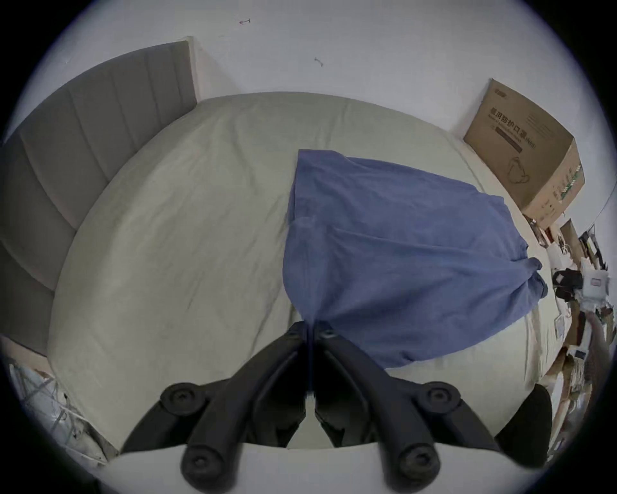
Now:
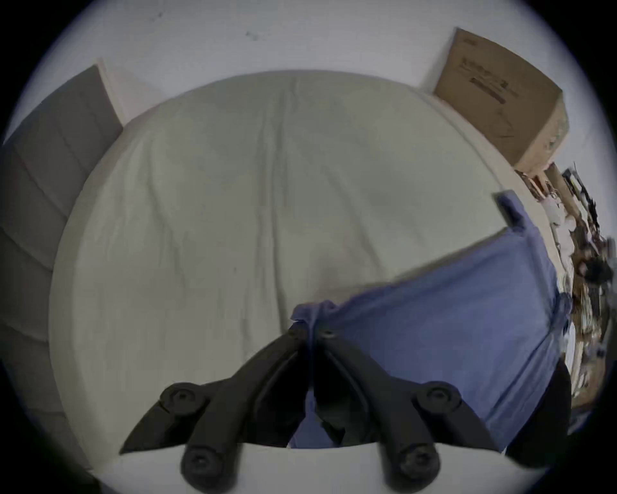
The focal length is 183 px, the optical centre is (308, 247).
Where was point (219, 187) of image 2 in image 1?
[286, 156]
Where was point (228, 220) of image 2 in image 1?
[290, 171]
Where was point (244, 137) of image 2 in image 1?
[306, 135]
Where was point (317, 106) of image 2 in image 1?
[359, 128]
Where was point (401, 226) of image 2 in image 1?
[394, 201]
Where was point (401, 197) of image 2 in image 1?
[399, 188]
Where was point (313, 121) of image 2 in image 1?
[353, 136]
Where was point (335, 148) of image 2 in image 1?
[363, 154]
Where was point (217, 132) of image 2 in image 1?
[287, 127]
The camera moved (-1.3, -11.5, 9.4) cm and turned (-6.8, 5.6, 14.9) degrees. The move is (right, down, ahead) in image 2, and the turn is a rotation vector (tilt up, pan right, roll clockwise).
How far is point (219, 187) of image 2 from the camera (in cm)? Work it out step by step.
Match in image 1: (286, 156)
Lens distortion: too large to triangulate
Estimated depth ≈ 18.6 cm
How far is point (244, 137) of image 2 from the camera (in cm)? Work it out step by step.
Match in image 1: (306, 135)
Lens distortion: too large to triangulate
Estimated depth ≈ 23.0 cm
